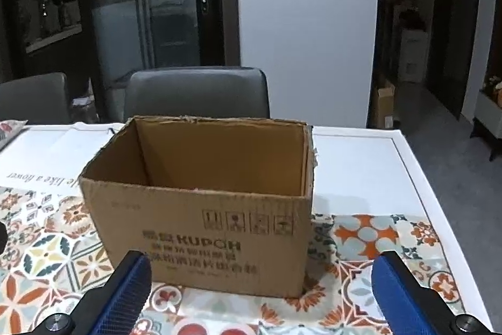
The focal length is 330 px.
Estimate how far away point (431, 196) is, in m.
0.500
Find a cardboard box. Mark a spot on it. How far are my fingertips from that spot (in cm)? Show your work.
Where the fingertips would meet: pixel (264, 253), depth ≈ 12.9 cm
Cardboard box: pixel (216, 197), depth ≈ 27.9 cm
Ahead = object depth − fingertip depth = 27.9 − 12.9 = 15.0 cm
Right of the fingertips ≈ -3.9 cm
Down from the fingertips ≈ -0.6 cm
Total distance = √(ahead² + right² + down²) = √(15.0² + (-3.9)² + (-0.6)²) = 15.5 cm
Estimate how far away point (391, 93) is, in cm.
146.0
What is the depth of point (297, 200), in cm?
27.2
